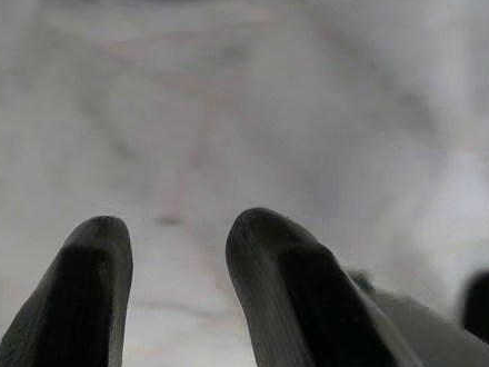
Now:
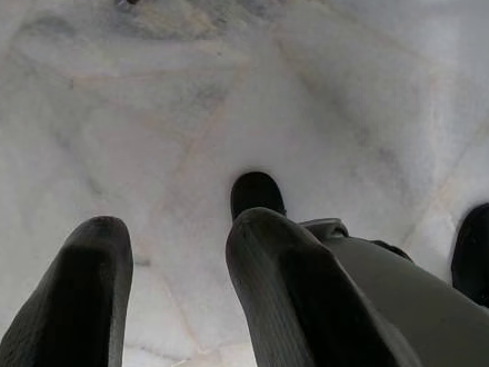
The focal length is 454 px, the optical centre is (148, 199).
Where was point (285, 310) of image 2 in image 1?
on the gripper
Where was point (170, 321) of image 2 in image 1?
[203, 280]
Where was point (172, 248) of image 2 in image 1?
[202, 206]
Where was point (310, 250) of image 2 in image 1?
on the gripper
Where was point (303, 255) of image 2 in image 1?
on the gripper
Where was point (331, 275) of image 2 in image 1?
on the gripper
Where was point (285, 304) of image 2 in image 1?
on the gripper
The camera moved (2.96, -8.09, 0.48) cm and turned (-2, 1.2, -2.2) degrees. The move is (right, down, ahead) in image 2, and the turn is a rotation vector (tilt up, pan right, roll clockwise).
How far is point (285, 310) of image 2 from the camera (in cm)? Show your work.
Match in image 1: it moves with the camera, so can't triangulate
Depth by eye ≈ 6.8 cm
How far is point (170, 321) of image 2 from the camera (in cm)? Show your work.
Match in image 1: (203, 280)
Lens distortion: small
With the camera's turn undone = (203, 280) rotated by (2, -1.2, 2.2) degrees = (190, 265)
Shift in y = 265 - 321 = -56 px
Pixels from centre = 265 - 199 = 66 px
Depth = (focal length · move down - pixels from centre · move ahead) / shift = (454 · (-8.09) - 66 · 0.48) / (-56) = (-3672.86 - 31.68) / (-56) = -3704.54 / (-56) = 66.2 cm
